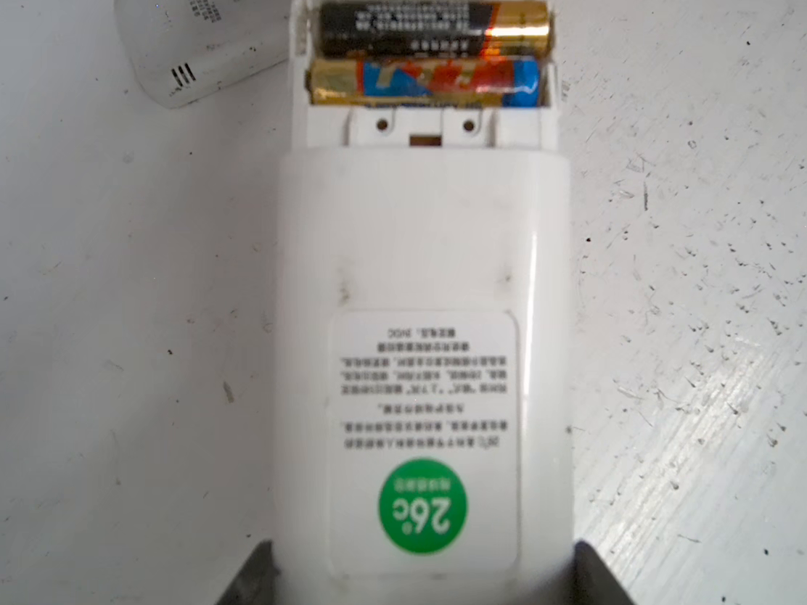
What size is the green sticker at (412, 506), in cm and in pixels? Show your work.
Physical size ≈ 1.5 cm
Edge pixels: (379, 506), (467, 506)
Size in pixels = 467 − 379 = 88 px
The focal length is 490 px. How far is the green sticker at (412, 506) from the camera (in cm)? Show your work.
Distance from the camera = focal length × physical size ÷ size in pixels = 490 × 1.5 ÷ 88 = 8.4 cm
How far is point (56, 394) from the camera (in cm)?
19.6
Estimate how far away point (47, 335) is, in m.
0.200
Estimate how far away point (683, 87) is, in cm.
21.8
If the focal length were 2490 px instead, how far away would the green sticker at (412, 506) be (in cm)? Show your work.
Distance from the camera = focal length × physical size ÷ size in pixels = 2490 × 1.5 ÷ 88 = 42.4 cm
